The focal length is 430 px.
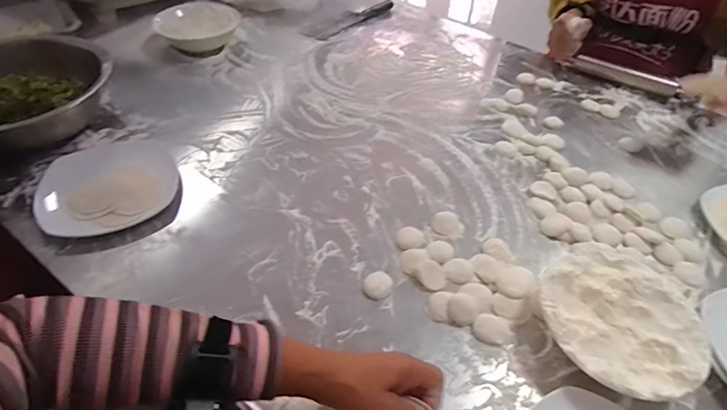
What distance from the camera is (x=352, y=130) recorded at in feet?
2.499

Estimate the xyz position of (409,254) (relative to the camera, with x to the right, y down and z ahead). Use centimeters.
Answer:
(6.1, 6.6, 57.1)

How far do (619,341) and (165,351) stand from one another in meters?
0.444

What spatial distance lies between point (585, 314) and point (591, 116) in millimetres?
489

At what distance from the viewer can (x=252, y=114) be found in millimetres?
790

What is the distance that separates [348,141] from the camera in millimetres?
742

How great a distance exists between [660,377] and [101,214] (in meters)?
0.699

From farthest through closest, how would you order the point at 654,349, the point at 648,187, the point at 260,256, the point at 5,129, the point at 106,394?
the point at 648,187, the point at 5,129, the point at 260,256, the point at 654,349, the point at 106,394

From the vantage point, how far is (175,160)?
26.63 inches

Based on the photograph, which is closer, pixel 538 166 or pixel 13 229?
pixel 13 229

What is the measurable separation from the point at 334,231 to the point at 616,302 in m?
0.356

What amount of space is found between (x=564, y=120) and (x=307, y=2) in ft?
2.186

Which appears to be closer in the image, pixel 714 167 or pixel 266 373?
pixel 266 373

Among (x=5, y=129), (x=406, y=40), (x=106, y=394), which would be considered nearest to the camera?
(x=106, y=394)

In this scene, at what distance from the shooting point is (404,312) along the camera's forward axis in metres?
0.520

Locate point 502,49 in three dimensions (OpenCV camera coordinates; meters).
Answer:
(0.334, -0.371, 1.019)

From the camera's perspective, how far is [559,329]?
45.2 cm

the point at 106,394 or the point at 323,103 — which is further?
the point at 323,103

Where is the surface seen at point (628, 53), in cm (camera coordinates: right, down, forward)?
(62.2, -35.5, 99.1)

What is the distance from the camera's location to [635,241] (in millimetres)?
599

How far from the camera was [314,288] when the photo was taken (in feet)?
1.773

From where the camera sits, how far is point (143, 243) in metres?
0.589

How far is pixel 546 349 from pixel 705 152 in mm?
565
